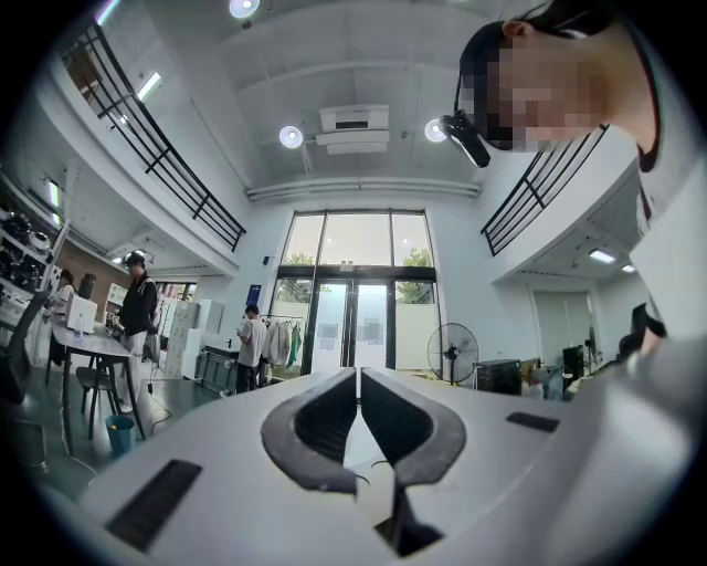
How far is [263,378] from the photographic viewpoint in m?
3.014

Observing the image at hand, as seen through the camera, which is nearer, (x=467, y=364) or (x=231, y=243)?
(x=467, y=364)

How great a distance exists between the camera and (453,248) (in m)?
3.405

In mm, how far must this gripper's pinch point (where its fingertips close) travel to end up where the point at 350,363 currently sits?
3273

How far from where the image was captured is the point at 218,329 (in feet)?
10.198

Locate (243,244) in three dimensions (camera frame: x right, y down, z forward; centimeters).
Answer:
(-301.1, -103.5, 387.7)

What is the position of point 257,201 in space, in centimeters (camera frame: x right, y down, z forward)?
(-305.0, -253.6, 439.9)

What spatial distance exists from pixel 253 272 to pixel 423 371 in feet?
13.855

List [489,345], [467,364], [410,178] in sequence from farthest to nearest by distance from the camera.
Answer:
[410,178] → [489,345] → [467,364]

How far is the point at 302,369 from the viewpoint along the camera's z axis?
9.613ft

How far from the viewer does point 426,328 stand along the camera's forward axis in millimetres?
3119

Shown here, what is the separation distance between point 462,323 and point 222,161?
650.5cm

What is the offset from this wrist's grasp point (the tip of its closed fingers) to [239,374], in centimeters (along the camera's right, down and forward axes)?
(-167.3, 123.3, 178.9)

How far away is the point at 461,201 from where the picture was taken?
3863mm

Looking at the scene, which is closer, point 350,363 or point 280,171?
point 350,363

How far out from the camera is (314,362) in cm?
308.5

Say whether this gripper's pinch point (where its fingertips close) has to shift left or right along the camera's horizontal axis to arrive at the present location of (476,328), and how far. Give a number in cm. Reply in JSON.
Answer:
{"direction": "right", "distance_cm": 231.3}

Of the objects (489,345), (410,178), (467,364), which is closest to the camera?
(467,364)

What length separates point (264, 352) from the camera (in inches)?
100.71

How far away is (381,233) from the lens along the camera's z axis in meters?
4.003

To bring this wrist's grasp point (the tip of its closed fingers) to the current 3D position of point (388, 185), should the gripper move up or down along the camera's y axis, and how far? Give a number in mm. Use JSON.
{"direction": "up", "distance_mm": 2537}

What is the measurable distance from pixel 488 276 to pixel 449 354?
220.4 cm

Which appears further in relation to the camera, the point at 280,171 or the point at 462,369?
the point at 280,171

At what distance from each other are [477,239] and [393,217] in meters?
2.184

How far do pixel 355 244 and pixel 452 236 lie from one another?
2.328 meters

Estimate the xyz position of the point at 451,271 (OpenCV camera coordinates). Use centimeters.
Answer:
(198.8, -25.8, 322.0)

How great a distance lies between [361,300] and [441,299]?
163.4cm
